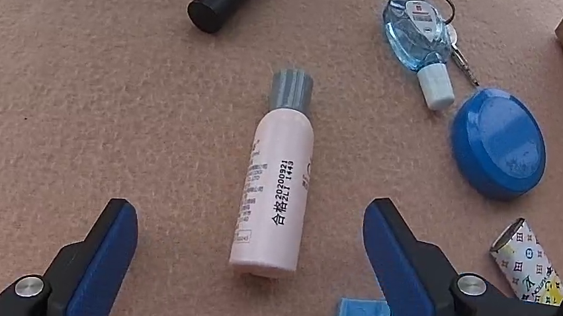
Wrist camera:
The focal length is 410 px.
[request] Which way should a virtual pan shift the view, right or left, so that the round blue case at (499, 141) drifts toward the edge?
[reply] Left
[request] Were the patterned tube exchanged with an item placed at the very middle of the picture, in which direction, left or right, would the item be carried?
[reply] Right
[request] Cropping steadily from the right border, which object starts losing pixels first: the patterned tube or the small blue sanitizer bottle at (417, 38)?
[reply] The patterned tube
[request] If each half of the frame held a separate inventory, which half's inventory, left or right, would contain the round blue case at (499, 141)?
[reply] Right
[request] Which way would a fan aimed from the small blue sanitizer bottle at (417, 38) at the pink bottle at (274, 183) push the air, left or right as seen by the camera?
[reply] Left
